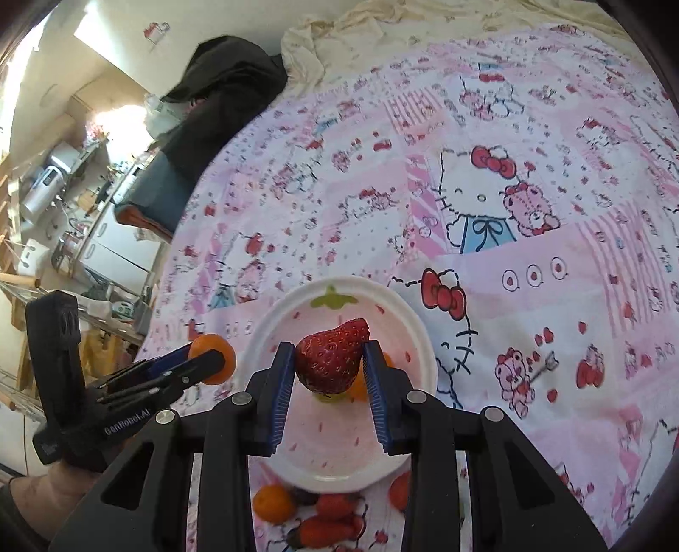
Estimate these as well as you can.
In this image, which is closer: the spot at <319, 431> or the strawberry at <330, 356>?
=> the strawberry at <330, 356>
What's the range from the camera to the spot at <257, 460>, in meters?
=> about 0.219 m
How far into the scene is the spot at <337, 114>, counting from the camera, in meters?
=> about 0.421 m
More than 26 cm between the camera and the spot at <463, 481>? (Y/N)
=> N
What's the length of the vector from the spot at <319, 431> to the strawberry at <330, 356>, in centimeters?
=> about 14.6 cm
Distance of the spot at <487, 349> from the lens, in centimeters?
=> about 16.4 cm
